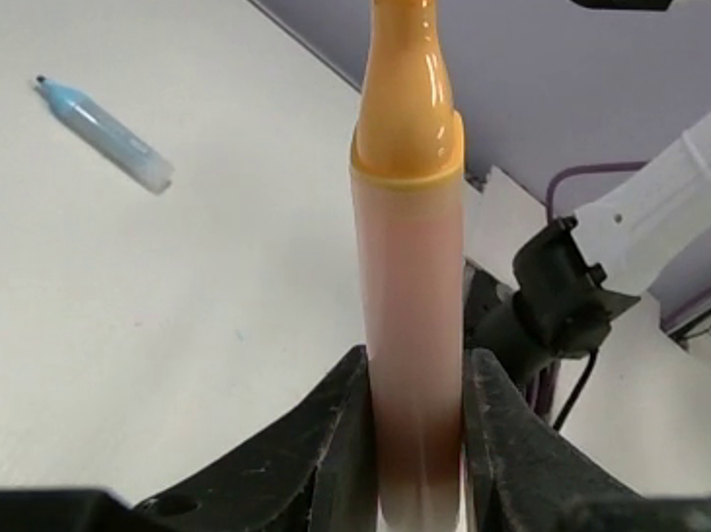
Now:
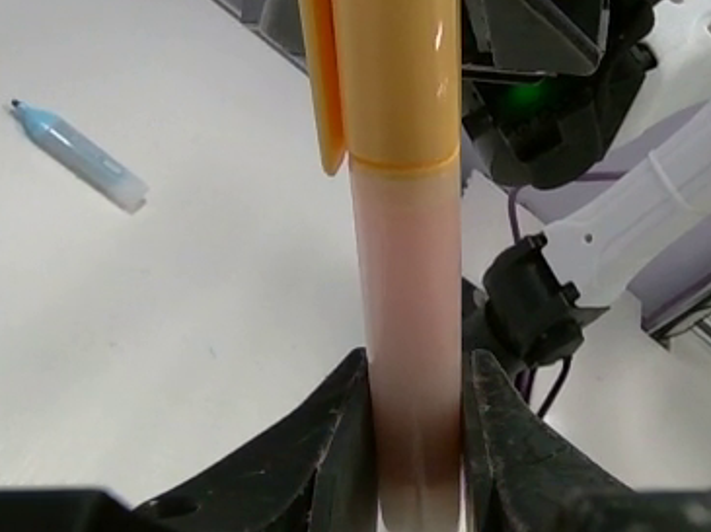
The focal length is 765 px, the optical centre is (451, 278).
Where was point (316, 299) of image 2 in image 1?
[341, 287]
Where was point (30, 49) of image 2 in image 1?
[54, 27]
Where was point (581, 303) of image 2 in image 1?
[608, 285]
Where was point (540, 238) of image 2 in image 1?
[571, 220]
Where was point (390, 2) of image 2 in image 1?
moved
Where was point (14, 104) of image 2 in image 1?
[39, 80]
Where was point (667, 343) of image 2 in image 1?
[685, 345]
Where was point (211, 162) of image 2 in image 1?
[235, 147]
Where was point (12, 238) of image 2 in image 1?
[37, 214]
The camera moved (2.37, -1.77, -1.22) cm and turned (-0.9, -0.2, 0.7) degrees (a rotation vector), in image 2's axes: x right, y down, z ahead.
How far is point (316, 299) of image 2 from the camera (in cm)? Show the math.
Same point in image 1: (341, 287)
Lens distortion: small
Corrected for the turn = (341, 287) rotated by (0.9, 0.2, -0.7) degrees = (344, 276)
Disparity in x = 344 - 316 = 28 px
Pixels from centre = 344 - 451 = -107 px
Depth = (focal length * move right - pixels from centre * move ahead) / disparity = (765 * 2.37 - (-107) * (-1.22)) / 28 = (1813.05 - 130.54) / 28 = 1682.51 / 28 = 60.1 cm
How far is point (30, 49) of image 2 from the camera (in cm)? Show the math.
Same point in image 1: (54, 27)
Lens distortion: small
Corrected for the turn = (54, 27) rotated by (0.9, 0.2, -0.7) degrees = (52, 19)
Disparity in y = 19 - 49 = -30 px
Pixels from centre = 19 - 278 = -259 px
Depth = (focal length * move down - pixels from centre * move ahead) / disparity = (765 * (-1.77) - (-259) * (-1.22)) / (-30) = (-1354.05 - 315.98) / (-30) = -1670.03 / (-30) = 55.7 cm
